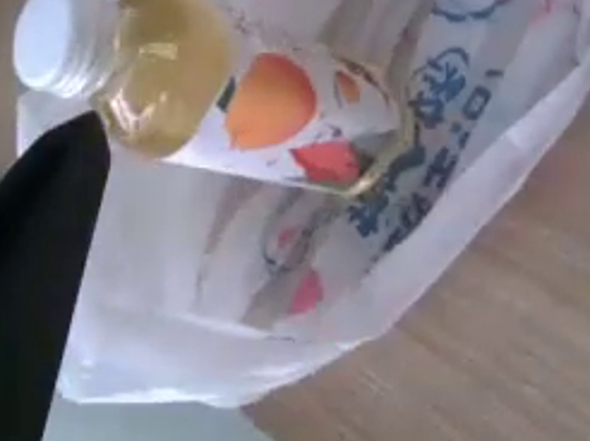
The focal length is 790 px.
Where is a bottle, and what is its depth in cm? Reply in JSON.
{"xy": [224, 101], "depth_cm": 29.4}
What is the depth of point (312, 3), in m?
0.405
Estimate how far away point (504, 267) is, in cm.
35.2
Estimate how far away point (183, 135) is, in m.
0.295
